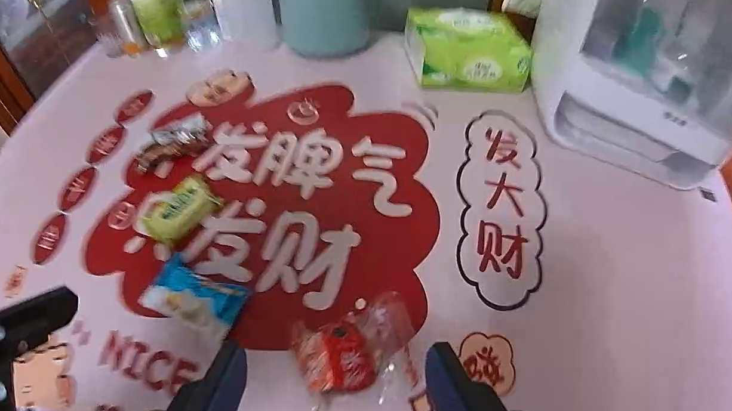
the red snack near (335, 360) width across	4.6 centimeters
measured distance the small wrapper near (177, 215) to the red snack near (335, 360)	18.3 centimeters
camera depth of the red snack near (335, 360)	21.4 centimeters
